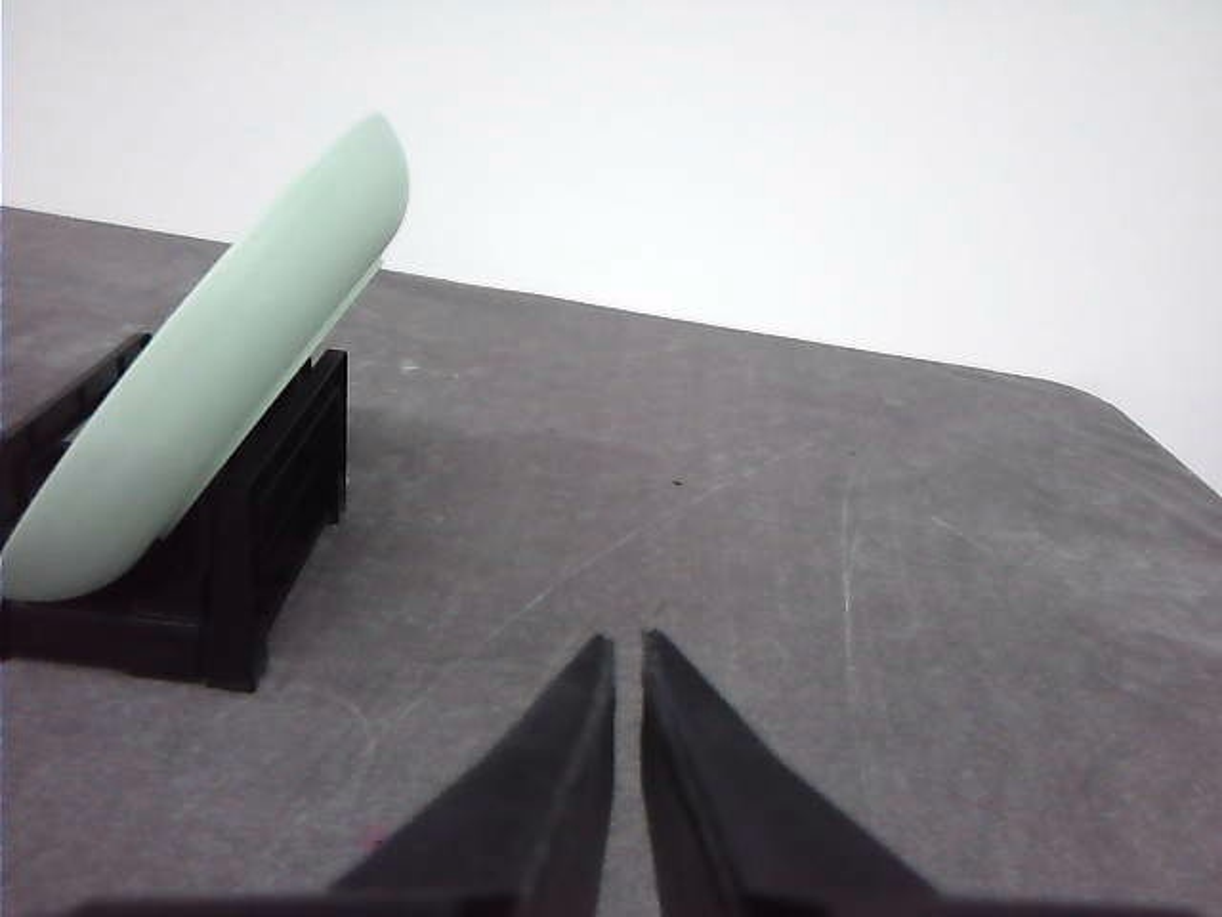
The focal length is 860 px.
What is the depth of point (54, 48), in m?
0.640
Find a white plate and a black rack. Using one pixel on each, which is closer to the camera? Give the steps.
White plate: at (270, 300), depth ≈ 22.2 cm
Black rack: at (188, 616), depth ≈ 28.2 cm
Comparison: 22.2 < 28.2
Closer to the camera: white plate
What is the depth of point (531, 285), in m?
0.717
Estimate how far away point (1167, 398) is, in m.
0.758
